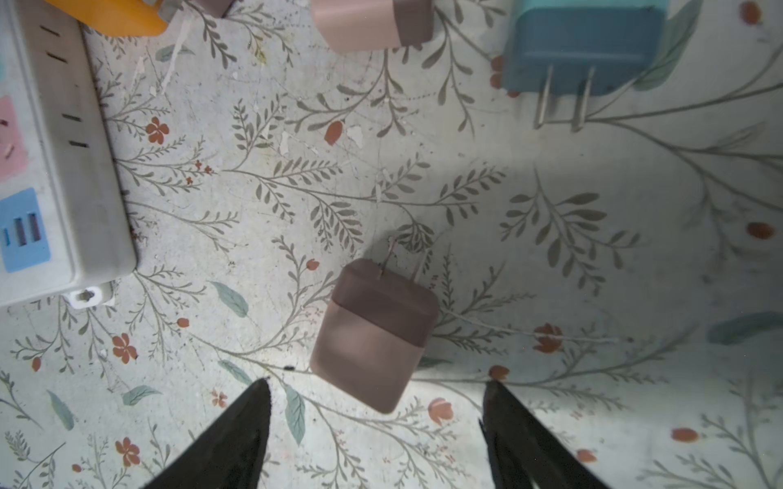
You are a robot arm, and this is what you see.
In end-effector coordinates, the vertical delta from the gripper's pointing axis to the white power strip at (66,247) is 2.7 cm up.
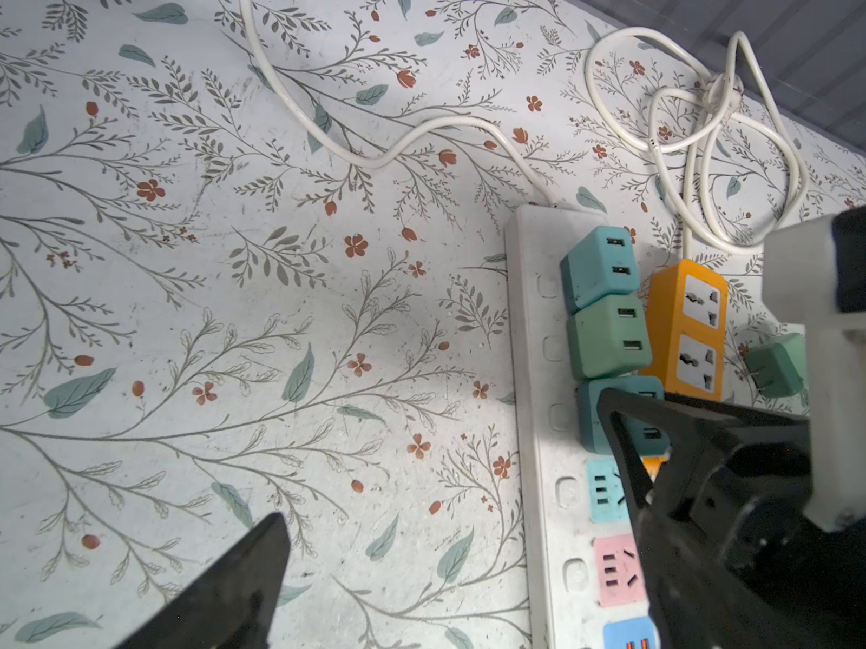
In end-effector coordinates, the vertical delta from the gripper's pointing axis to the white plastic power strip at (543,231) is 2.4 cm up.
